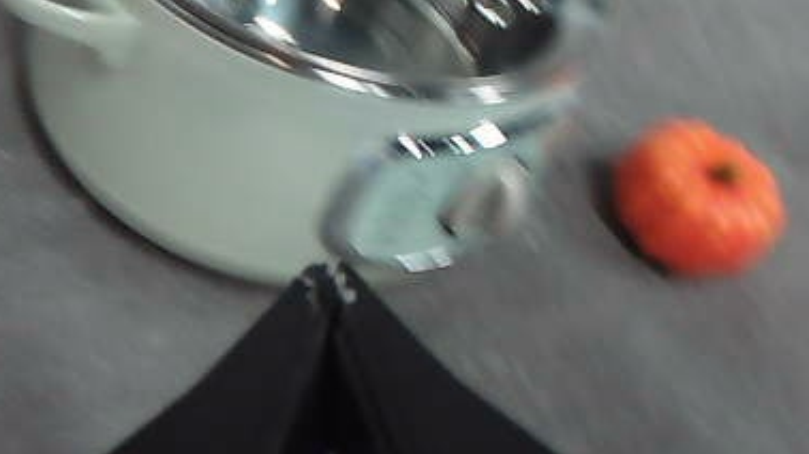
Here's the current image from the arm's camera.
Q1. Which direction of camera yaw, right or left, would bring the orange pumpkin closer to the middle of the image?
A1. Right.

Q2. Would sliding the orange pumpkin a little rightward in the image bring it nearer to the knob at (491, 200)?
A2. No.

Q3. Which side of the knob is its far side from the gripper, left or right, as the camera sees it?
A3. Right.

